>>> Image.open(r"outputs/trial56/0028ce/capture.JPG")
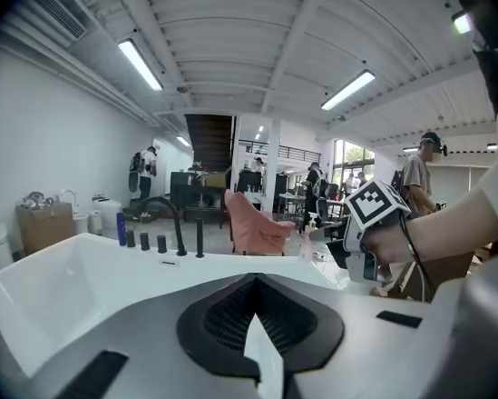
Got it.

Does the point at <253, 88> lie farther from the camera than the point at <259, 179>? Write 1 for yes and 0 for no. 0
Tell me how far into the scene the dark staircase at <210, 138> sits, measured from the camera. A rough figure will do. 3.9 metres
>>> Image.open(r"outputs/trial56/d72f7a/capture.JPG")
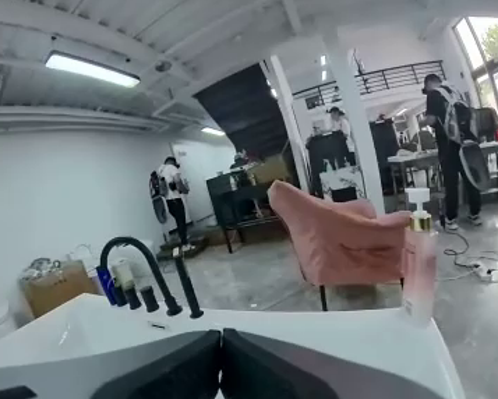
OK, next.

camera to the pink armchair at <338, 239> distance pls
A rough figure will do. 1.0 metres
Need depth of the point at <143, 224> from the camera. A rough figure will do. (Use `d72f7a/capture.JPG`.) 3.7 metres
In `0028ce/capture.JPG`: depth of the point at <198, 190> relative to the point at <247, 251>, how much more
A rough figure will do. 1.5 metres
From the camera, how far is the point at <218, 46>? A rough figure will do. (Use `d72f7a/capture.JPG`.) 2.9 metres
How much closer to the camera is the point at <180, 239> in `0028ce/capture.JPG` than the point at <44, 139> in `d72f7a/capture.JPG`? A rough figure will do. 1.6 metres
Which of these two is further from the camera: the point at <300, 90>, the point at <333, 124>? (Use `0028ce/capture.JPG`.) The point at <333, 124>
